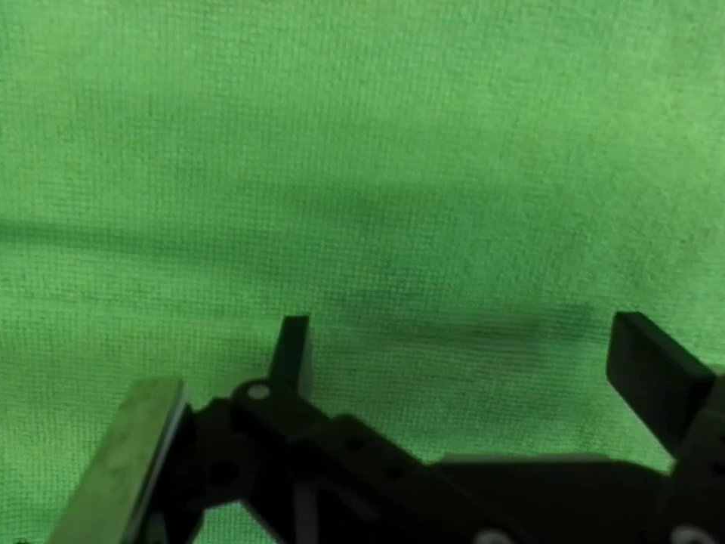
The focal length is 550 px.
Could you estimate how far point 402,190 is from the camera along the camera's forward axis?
6.63 inches

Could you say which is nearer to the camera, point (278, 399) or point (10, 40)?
point (278, 399)

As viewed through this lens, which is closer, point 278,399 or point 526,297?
point 278,399

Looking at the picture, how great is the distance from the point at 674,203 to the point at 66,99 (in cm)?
18.4

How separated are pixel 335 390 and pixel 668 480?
123 mm

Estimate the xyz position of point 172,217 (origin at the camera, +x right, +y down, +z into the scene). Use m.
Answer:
(-0.059, -0.017, 0.173)

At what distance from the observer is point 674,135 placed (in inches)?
6.35

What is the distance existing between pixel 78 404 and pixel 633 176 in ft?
0.64

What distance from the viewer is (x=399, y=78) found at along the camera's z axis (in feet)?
0.52

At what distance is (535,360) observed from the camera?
7.30 inches

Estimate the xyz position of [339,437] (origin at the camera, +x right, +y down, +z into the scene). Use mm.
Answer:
(-4, 27, 92)

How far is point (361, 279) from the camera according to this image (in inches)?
6.98

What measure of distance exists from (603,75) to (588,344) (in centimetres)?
8.4

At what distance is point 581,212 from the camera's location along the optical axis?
0.17m

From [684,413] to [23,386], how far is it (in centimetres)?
19.8

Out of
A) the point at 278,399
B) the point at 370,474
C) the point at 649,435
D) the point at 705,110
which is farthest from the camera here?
the point at 649,435

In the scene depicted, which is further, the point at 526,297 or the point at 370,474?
the point at 526,297

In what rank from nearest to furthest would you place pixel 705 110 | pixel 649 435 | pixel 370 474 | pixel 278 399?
1. pixel 370 474
2. pixel 278 399
3. pixel 705 110
4. pixel 649 435

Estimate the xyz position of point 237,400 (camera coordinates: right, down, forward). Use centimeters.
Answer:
(-2.5, 2.6, 11.0)

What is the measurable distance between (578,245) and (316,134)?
88 mm

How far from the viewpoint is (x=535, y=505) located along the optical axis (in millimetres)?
85

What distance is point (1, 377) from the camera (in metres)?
0.19

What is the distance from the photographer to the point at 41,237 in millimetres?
176
